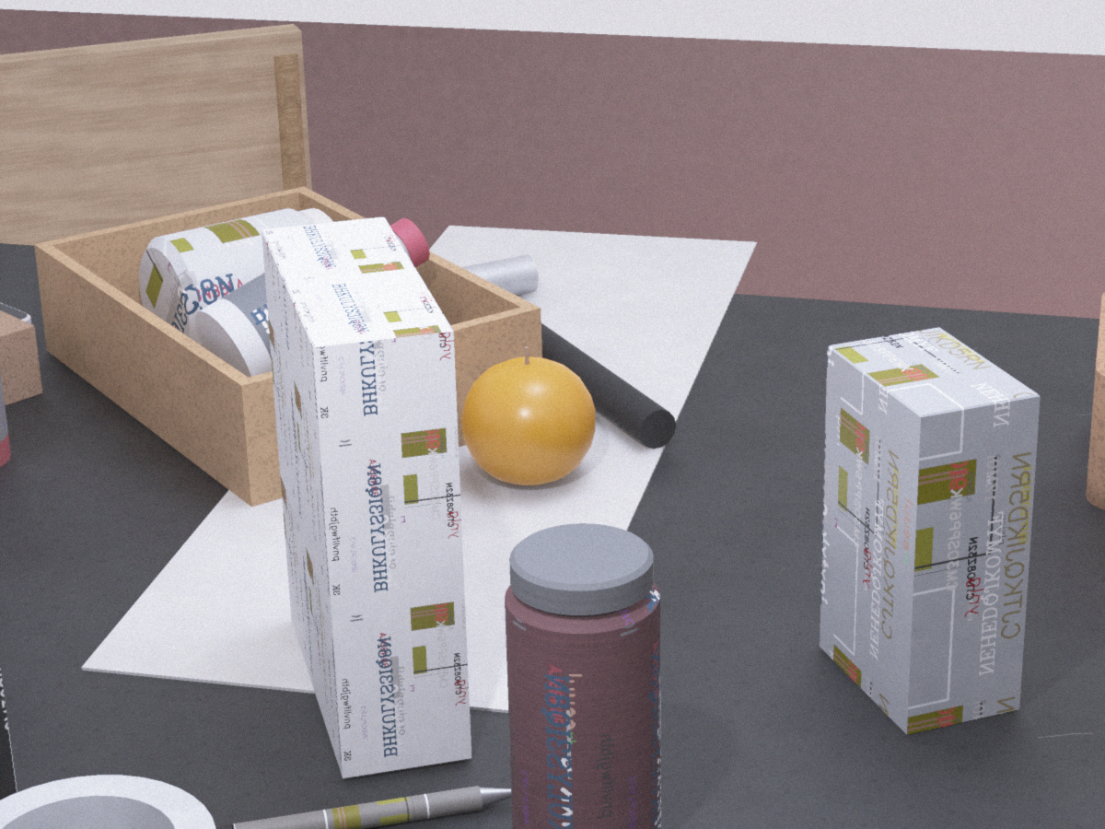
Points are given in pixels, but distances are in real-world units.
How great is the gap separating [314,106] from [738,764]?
4.51m

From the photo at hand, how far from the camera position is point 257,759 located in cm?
107.3

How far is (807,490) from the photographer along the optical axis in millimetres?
1325

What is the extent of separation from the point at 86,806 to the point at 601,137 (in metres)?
4.27

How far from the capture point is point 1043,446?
1.37 m

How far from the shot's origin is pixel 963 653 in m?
1.07

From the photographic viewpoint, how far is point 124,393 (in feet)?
4.74

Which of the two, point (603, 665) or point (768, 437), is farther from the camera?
point (768, 437)

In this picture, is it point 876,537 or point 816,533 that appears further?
point 816,533

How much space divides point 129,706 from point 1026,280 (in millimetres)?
3337

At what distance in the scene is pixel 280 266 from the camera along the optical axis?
105.9cm

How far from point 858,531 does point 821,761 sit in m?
0.11

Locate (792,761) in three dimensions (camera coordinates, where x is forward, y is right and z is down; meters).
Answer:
(1.061, 0.110, 0.159)

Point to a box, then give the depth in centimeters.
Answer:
(370, 493), 100.1 centimeters

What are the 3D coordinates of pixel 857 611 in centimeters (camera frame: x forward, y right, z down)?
(110.8, 14.6, 9.4)

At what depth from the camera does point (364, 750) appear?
1049 millimetres

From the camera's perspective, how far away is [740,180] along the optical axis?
190.81 inches
